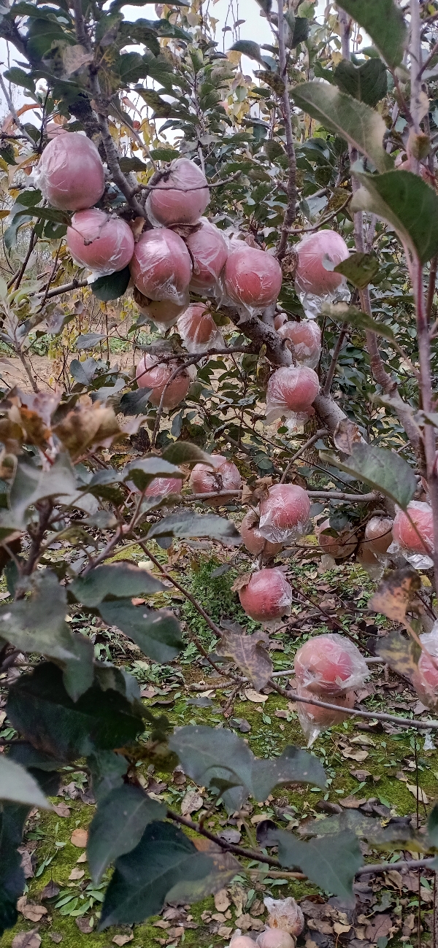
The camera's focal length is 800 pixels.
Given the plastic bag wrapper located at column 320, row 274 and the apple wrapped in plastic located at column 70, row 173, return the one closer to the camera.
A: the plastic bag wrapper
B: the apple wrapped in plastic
B
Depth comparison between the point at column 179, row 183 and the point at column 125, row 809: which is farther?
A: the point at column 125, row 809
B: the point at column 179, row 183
B
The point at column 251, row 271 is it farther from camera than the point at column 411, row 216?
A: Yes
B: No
A
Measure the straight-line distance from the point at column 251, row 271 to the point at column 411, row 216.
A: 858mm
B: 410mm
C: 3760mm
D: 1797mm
B
